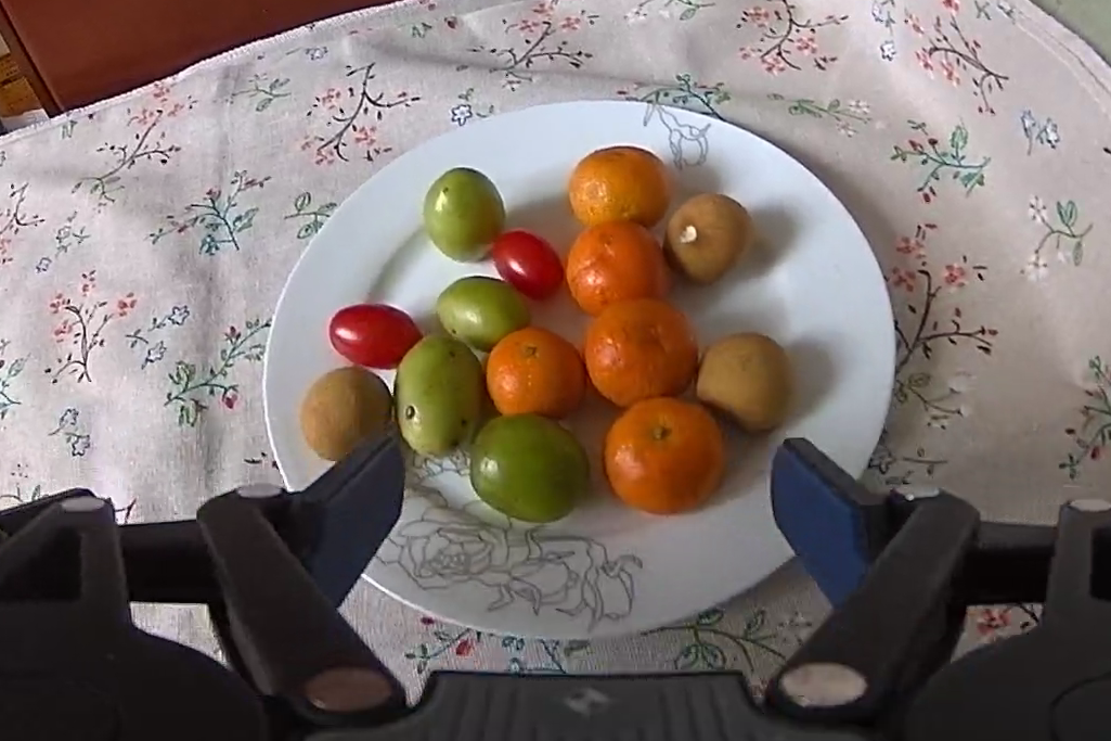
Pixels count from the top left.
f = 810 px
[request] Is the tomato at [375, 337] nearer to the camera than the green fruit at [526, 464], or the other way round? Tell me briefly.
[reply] It's the green fruit.
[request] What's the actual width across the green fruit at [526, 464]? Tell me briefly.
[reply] That'd be about 3.2 centimetres.
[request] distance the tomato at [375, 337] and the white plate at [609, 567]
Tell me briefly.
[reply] It's about 10.2 centimetres.
